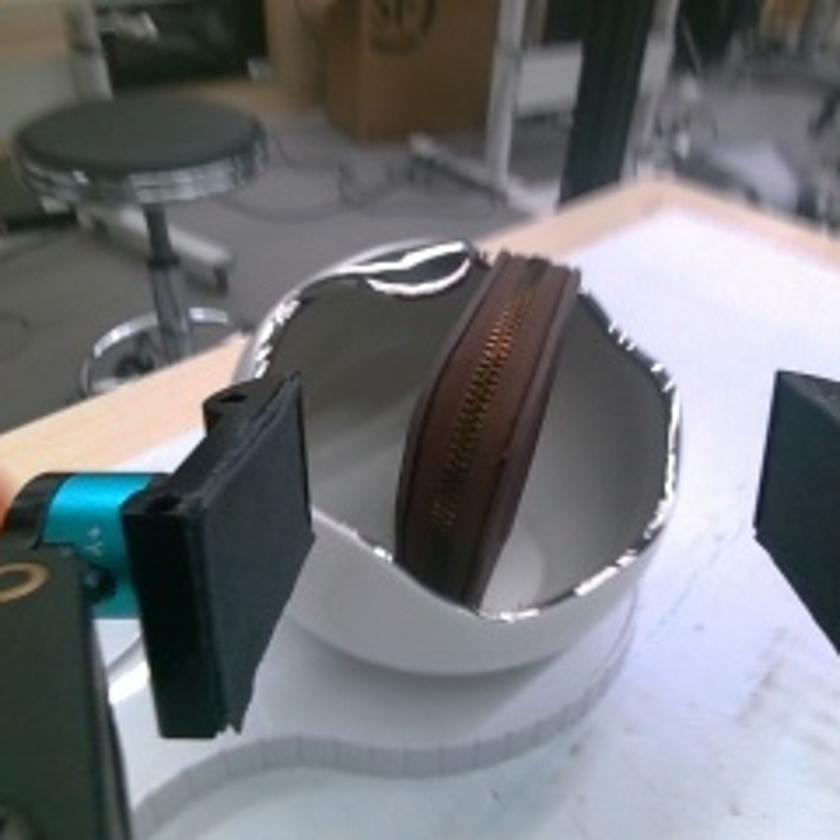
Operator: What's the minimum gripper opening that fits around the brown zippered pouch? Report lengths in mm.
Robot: Roughly 30 mm.
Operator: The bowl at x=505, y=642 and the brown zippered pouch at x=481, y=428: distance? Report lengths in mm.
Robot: Roughly 56 mm.
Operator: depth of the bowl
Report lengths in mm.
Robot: Roughly 192 mm.
